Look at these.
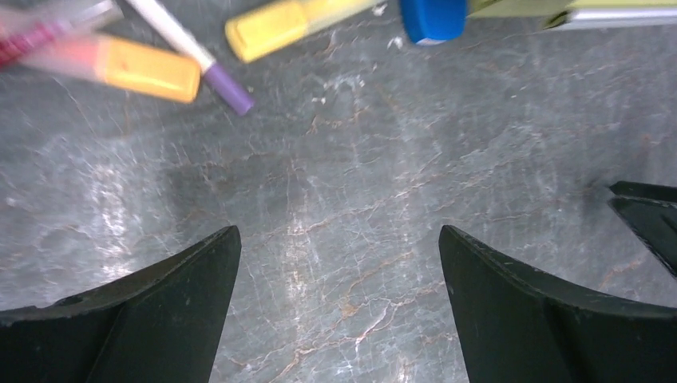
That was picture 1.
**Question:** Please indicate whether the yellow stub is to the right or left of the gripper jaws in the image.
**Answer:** left

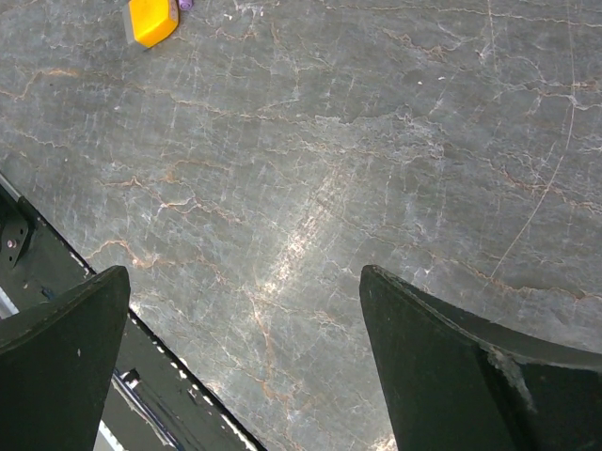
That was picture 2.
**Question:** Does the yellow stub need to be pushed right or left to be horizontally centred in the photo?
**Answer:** right

